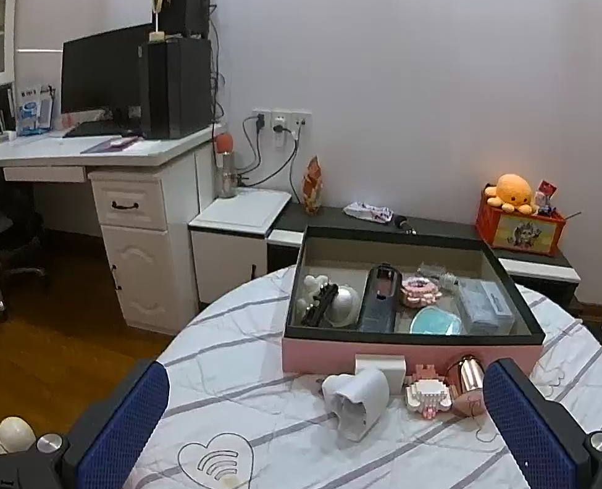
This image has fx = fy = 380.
What depth would a depth sensor at the camera report for the small white cube near (x=385, y=365)?
1. 6 centimeters
2. 19 centimeters
3. 34 centimeters
4. 10 centimeters
Answer: 3
What's the camera depth reading for the rose-gold bottle near (x=468, y=378)?
1. 8 centimeters
2. 16 centimeters
3. 32 centimeters
4. 4 centimeters
Answer: 3
Depth-wise, which is further back, the teal case near (x=435, y=322) or the surface at (x=159, y=443)?
1. the surface at (x=159, y=443)
2. the teal case near (x=435, y=322)
Answer: 2
What's the range from the camera to the pink block toy near (x=428, y=395)?
1. 32 centimeters
2. 15 centimeters
3. 22 centimeters
4. 10 centimeters
Answer: 1
Compute the depth of the heart-shaped coaster near (x=218, y=463) in camera coordinates.
1. 27 centimeters
2. 46 centimeters
3. 78 centimeters
Answer: 1
Quick check: how far is the heart-shaped coaster near (x=218, y=463) from the teal case near (x=435, y=322)?
1. 48 centimeters
2. 15 centimeters
3. 86 centimeters
4. 27 centimeters
Answer: 4
Give me the range from the camera to the surface at (x=267, y=27).
1. 66 centimeters
2. 33 centimeters
3. 16 centimeters
4. 134 centimeters
Answer: 4
Guess how far the surface at (x=66, y=175) is from the lens.
1. 118 centimeters
2. 72 centimeters
Answer: 1
